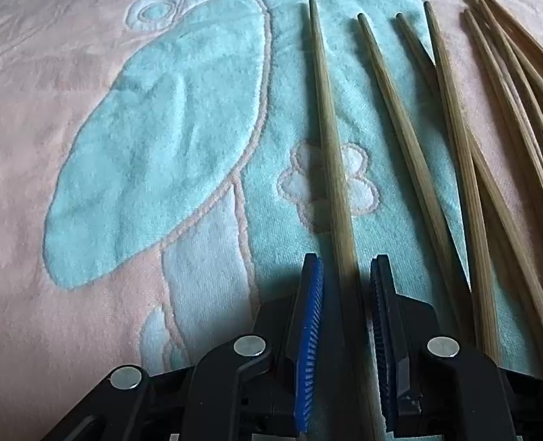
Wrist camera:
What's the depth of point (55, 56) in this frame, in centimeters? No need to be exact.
It's 23 cm away.
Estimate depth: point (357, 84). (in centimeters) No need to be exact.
The camera is 18 cm from point (357, 84).
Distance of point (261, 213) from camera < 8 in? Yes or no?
yes
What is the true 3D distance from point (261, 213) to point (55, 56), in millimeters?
About 193 mm.
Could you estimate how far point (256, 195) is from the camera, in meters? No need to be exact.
0.15 m from the camera.
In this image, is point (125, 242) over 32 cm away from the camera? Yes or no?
no
